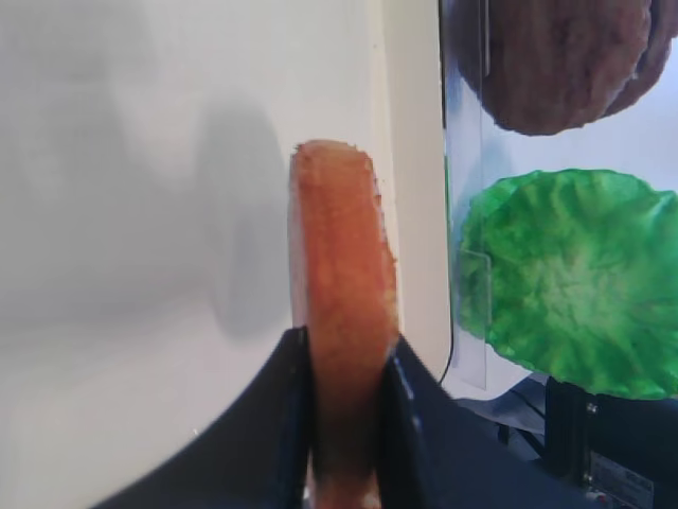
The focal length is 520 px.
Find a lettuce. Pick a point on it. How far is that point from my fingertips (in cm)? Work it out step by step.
Where the fingertips would meet: pixel (344, 350), depth ~ 12.1 cm
Lettuce: pixel (577, 243), depth ~ 24.3 cm
Forward = object depth - fingertip depth = 24.3 - 12.1 = 12.2 cm
Right of the fingertips ~ 11.0 cm
Down from the fingertips ~ -2.2 cm
Total distance = sqrt(forward**2 + right**2 + down**2) = sqrt(12.2**2 + 11.0**2 + (-2.2)**2) = 16.6 cm
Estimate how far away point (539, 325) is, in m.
0.267
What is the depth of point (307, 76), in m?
0.203
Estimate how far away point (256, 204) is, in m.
0.202
